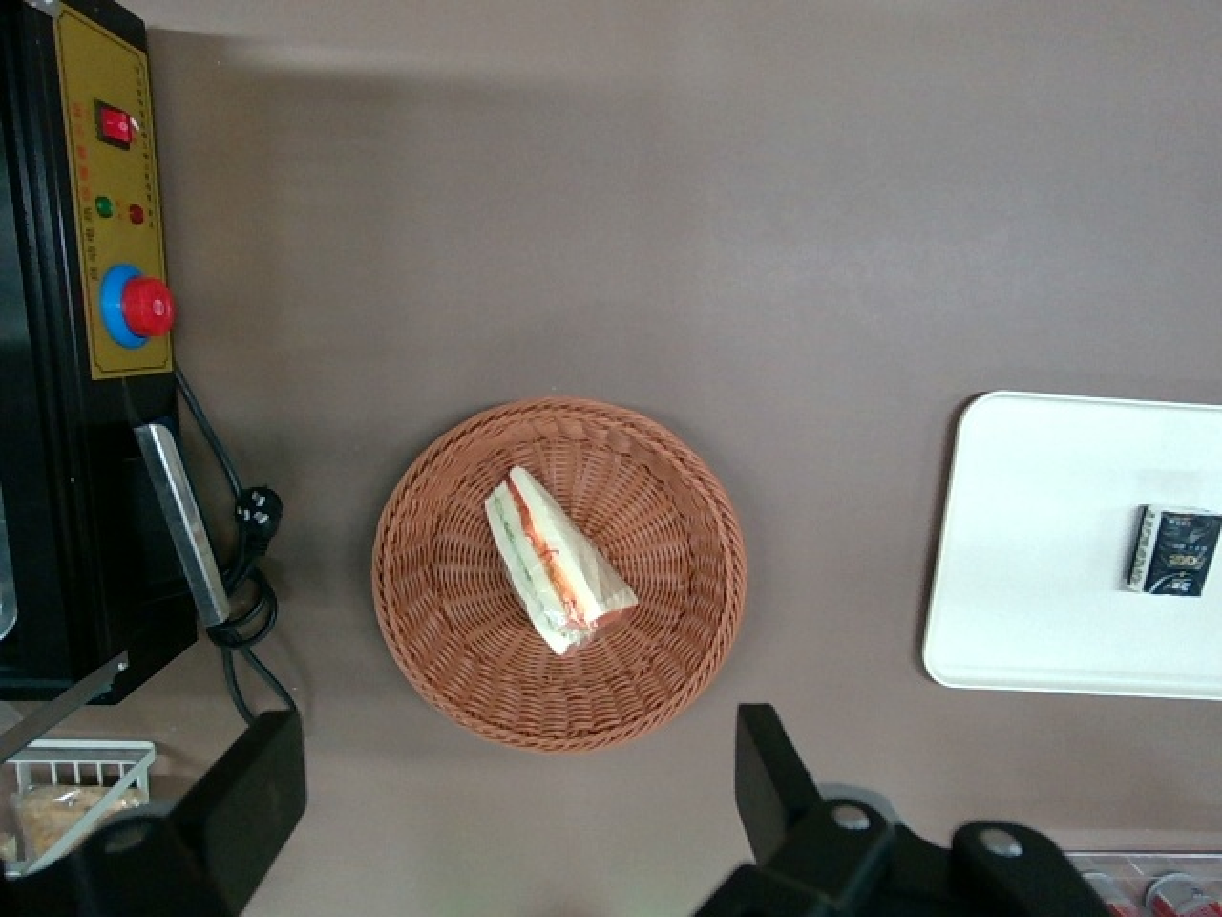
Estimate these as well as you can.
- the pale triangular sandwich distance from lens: 53.4 cm
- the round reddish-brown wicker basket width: 29.4 cm
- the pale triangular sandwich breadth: 6.5 cm
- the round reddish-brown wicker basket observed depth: 63.4 cm
